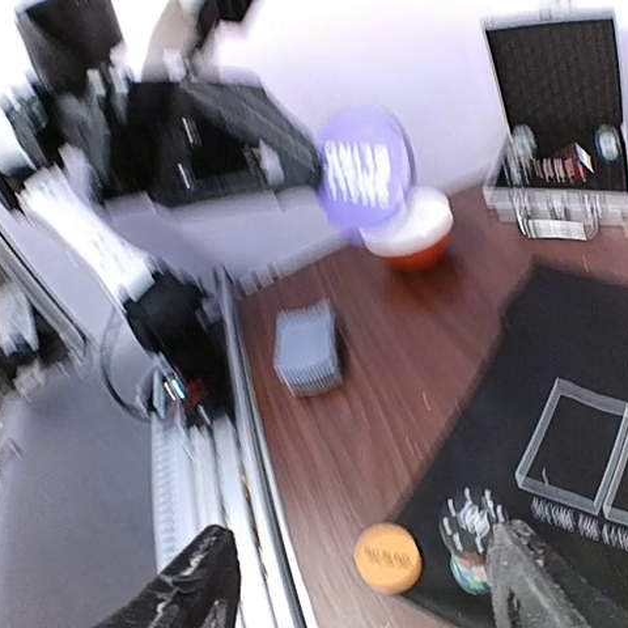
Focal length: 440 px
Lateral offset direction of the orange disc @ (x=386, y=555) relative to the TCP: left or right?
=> Right.
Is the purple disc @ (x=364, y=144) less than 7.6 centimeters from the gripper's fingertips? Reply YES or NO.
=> NO.
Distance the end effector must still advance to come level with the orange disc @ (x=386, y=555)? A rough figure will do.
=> 6 inches.
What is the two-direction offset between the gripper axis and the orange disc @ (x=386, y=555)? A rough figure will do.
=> 1 inch to the right, 8 inches down.
